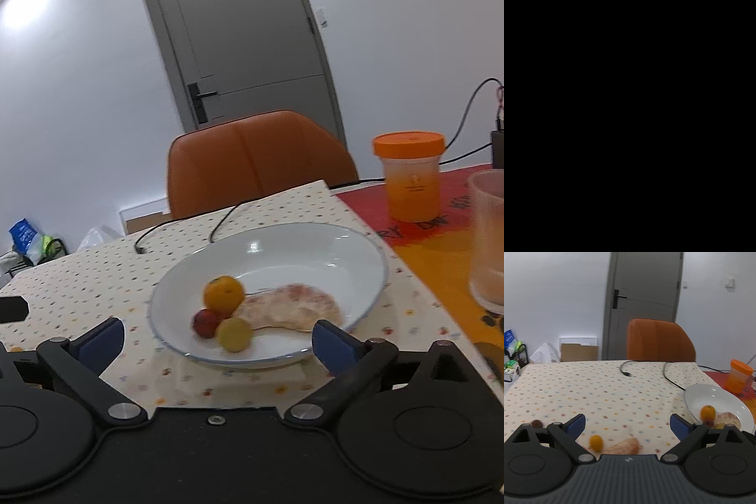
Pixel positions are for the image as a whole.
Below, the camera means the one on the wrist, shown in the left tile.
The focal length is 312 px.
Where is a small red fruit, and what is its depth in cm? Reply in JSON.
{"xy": [206, 323], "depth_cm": 25.0}
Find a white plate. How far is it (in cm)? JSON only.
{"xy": [354, 255], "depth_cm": 26.9}
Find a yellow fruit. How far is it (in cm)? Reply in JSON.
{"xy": [234, 334], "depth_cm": 22.7}
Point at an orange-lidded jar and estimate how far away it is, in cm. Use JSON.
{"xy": [411, 177], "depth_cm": 32.0}
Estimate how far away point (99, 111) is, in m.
1.599
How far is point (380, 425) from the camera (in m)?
0.048
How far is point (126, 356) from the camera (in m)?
0.268
